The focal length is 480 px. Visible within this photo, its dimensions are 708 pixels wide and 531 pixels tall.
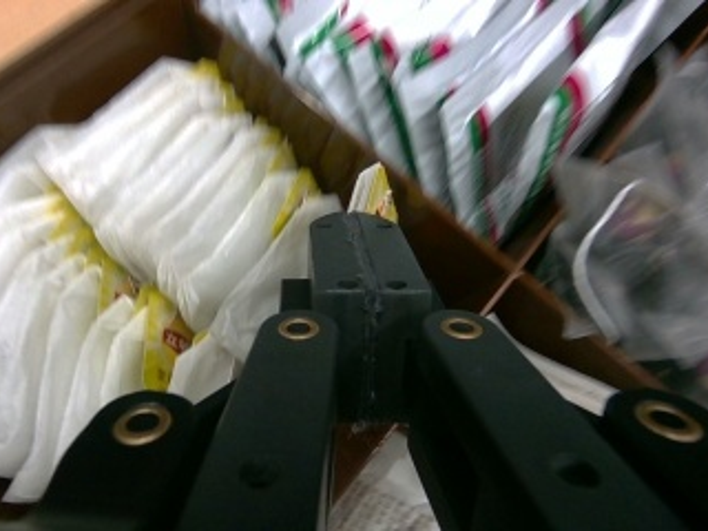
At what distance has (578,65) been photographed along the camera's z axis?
13.0 cm

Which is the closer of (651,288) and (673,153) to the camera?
(651,288)

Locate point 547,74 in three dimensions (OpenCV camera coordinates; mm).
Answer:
(57, -57, 147)

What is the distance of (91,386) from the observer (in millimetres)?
115

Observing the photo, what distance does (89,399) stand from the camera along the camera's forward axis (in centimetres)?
11.4

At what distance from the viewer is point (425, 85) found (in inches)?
5.15

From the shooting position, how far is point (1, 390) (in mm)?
109

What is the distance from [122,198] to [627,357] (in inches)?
5.36

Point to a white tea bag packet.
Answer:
[372,195]

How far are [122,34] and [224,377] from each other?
0.334 ft

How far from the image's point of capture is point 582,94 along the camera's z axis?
0.129 meters

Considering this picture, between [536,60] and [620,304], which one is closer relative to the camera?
[620,304]

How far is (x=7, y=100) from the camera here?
0.383ft

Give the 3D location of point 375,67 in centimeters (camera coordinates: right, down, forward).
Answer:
(0.6, -5.6, 13.6)

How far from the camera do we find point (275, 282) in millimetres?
134

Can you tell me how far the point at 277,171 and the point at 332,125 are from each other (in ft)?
0.072

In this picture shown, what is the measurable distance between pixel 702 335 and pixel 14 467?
165 mm
